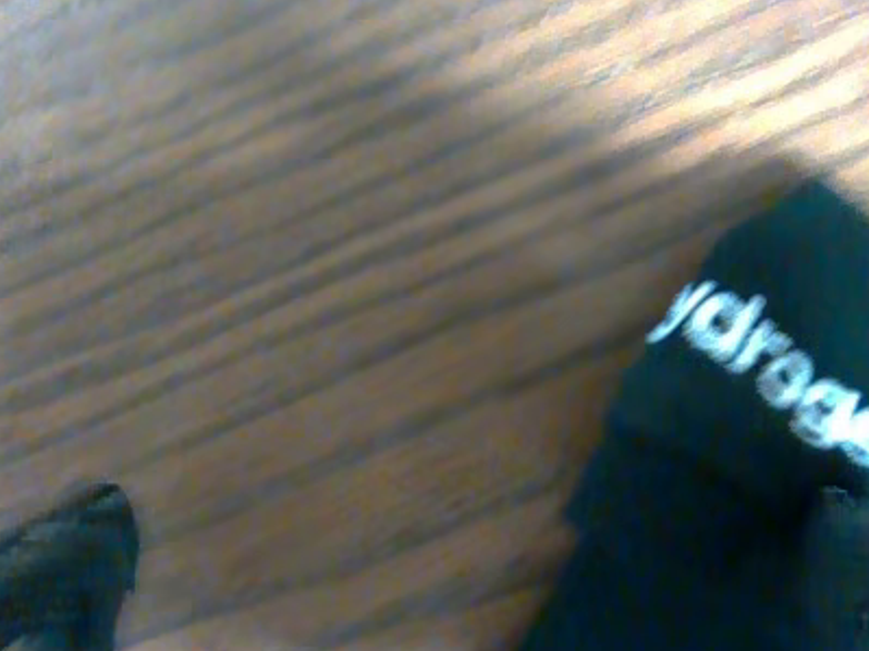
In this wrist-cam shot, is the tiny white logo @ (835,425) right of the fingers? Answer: Yes.
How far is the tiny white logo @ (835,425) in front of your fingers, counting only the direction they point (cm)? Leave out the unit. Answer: 0.8
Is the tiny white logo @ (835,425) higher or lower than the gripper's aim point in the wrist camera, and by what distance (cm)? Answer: 1.1 up
